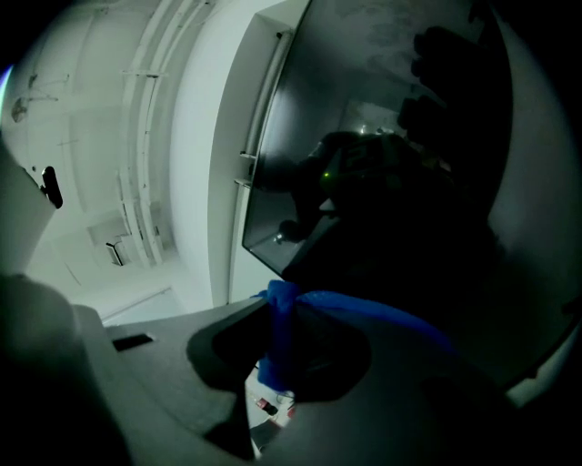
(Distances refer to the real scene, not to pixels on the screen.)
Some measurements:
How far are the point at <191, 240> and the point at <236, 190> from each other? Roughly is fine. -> ~24 in
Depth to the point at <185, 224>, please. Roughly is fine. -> ~39 in
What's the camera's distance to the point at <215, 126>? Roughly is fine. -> ~18 in
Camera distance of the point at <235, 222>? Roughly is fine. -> ~31 in
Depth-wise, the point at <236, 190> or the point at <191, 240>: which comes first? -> The point at <236, 190>
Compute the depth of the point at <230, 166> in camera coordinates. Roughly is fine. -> ~25 in
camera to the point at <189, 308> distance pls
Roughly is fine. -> ~46 in
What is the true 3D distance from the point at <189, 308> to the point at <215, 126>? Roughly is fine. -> ~63 in
